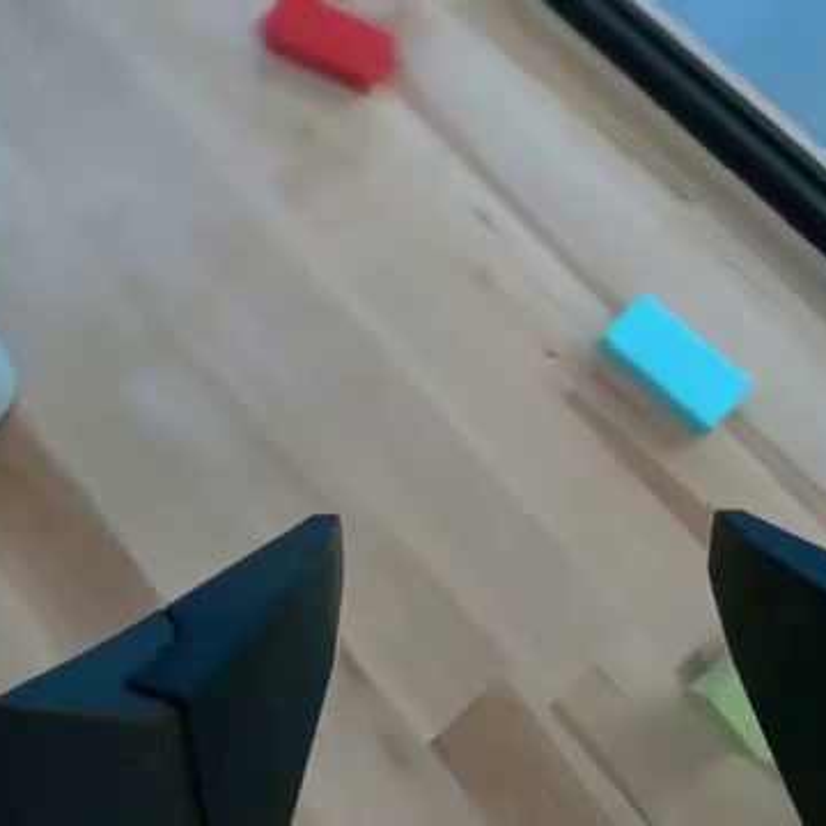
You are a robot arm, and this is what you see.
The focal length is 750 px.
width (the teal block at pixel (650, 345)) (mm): 32
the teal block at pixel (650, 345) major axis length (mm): 61
